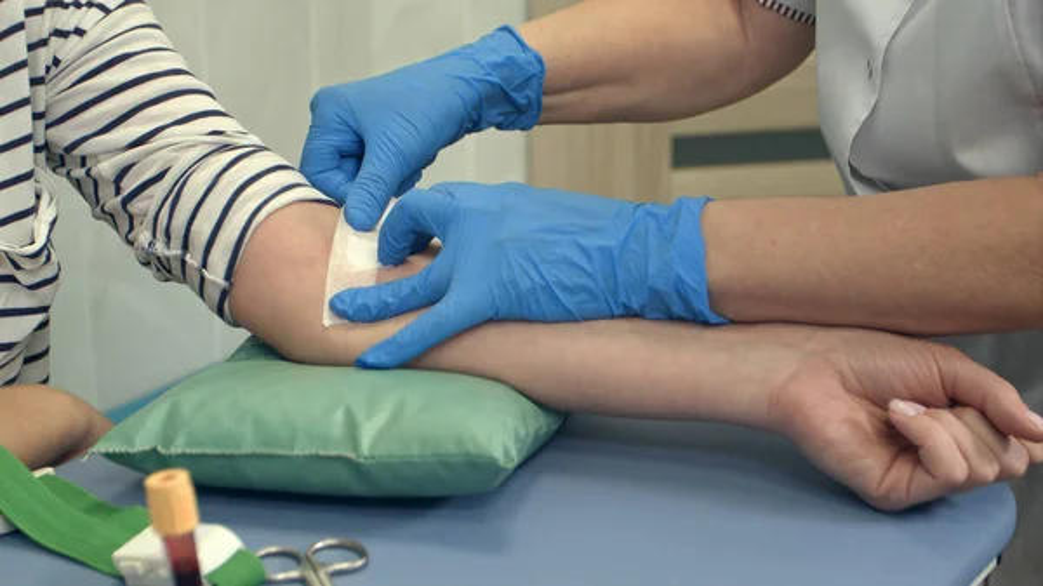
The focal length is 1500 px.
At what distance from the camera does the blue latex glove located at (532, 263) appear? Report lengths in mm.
773 millimeters
